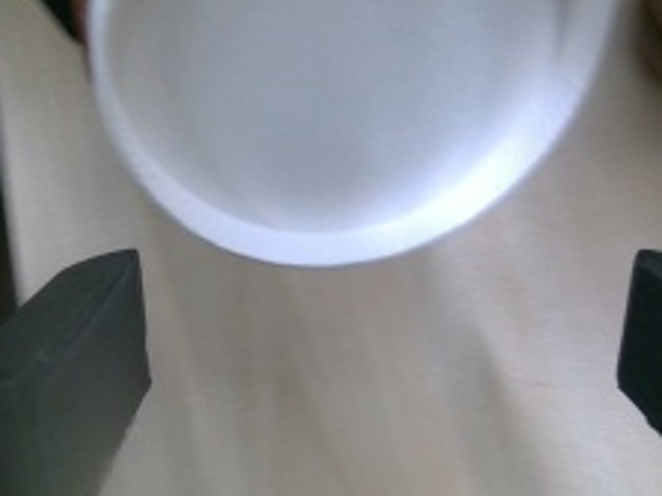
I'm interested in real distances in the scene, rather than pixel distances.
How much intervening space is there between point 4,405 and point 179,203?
0.034m

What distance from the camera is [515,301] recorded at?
0.570ft

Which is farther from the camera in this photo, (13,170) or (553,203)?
(13,170)

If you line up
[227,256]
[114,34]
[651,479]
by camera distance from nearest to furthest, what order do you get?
[114,34] → [651,479] → [227,256]

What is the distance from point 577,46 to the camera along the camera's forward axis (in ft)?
0.268

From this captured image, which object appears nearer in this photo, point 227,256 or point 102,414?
point 102,414

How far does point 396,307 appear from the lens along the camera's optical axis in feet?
0.582

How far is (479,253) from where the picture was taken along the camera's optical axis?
6.99 inches

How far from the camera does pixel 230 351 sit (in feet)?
0.592

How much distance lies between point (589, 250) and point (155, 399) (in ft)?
0.413

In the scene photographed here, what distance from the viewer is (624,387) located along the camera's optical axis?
0.098 metres

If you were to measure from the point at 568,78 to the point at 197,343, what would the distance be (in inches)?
5.11

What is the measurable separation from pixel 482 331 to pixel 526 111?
0.098 m

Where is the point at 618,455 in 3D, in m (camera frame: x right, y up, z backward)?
(0.073, -0.052, -0.163)

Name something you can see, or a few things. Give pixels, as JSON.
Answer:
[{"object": "cup", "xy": [351, 54]}]

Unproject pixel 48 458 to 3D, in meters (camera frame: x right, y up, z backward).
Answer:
(-0.029, -0.022, -0.067)

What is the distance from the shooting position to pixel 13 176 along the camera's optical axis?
200mm

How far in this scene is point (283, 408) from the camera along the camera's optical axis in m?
0.175
